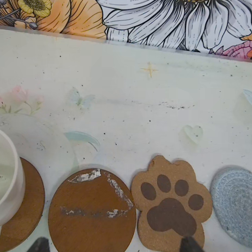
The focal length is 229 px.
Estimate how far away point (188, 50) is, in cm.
49.7
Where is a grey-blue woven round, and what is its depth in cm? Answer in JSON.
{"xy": [246, 207], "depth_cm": 32.9}
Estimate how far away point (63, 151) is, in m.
0.324
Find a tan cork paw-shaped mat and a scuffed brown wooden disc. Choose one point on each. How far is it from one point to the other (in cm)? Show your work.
Tan cork paw-shaped mat: at (170, 204), depth ~ 31.1 cm
Scuffed brown wooden disc: at (92, 218), depth ~ 27.9 cm
Difference in the image plane ~ 10.3 cm
Depth difference = 31.1 - 27.9 = 3.2 cm
Distance = sqrt(difference in the image plane**2 + depth difference**2) = sqrt(10.3**2 + 3.2**2) = 10.8 cm
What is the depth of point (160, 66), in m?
0.436
